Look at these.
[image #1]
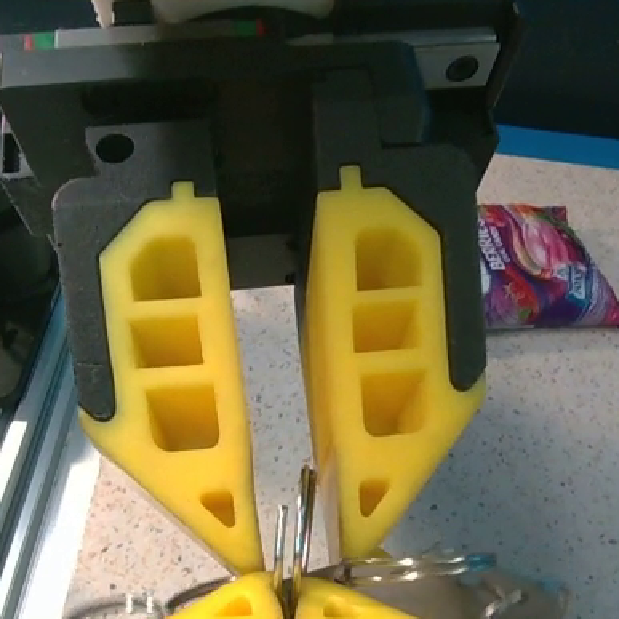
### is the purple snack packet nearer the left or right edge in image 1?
right

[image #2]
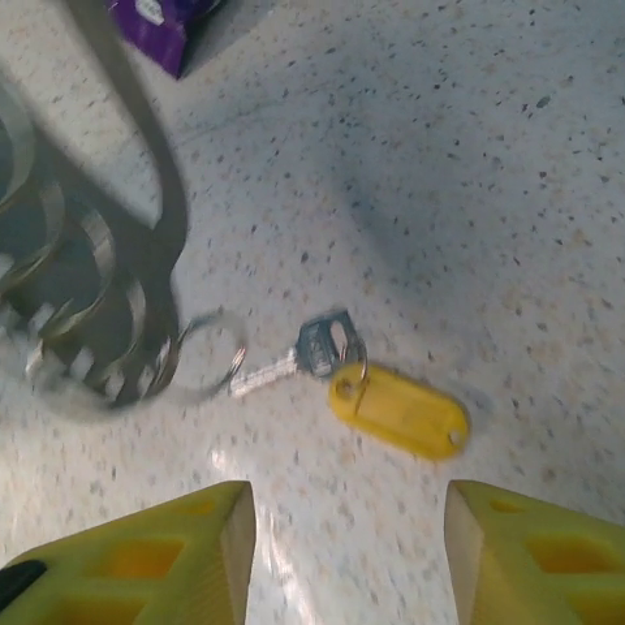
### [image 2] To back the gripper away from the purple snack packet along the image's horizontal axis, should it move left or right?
right

